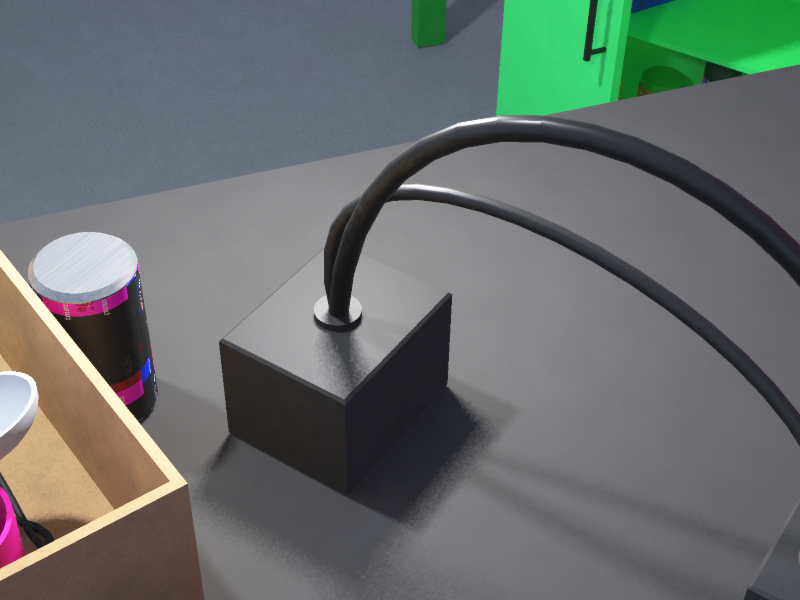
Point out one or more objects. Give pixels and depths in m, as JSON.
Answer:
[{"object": "can", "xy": [101, 310], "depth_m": 0.789}]

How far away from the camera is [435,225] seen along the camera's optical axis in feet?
3.372

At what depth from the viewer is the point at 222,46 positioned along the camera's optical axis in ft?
9.718

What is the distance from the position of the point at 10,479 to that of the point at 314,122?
1977 millimetres

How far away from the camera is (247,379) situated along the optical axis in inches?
31.97

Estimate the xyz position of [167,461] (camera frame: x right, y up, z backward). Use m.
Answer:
(-0.121, -0.084, -0.687)

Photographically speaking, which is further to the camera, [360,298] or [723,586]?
[360,298]

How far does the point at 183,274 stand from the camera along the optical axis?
3.216 ft

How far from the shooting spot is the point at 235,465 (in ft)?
2.764

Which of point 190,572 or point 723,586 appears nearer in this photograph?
point 190,572

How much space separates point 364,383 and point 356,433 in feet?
0.119

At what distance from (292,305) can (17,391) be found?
0.576 ft

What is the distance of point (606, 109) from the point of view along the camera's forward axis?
3.778 feet

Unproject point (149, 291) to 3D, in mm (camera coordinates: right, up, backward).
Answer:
(-184, 6, -966)

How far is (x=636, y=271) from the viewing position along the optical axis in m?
0.704

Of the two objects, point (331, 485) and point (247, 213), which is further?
point (247, 213)

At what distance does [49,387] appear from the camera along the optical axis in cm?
82.4

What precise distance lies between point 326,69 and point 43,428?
83.54 inches
